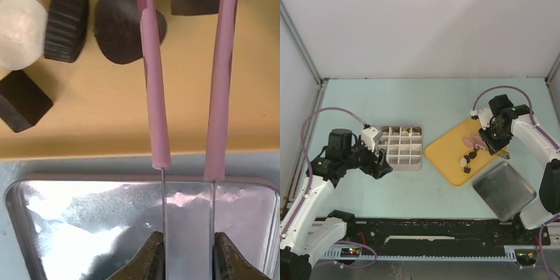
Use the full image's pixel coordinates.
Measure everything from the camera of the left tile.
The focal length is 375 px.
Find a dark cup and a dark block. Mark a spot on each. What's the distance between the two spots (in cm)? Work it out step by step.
Dark cup: pixel (67, 23), depth ~ 17.2 cm
Dark block: pixel (18, 101), depth ~ 19.1 cm
Offset in the image plane ~ 4.4 cm
Depth offset = 19.1 - 17.2 = 1.9 cm
Distance = sqrt(offset in the image plane**2 + depth offset**2) = sqrt(4.4**2 + 1.9**2) = 4.8 cm
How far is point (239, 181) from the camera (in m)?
0.244
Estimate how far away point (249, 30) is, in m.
0.191
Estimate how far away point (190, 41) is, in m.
0.194
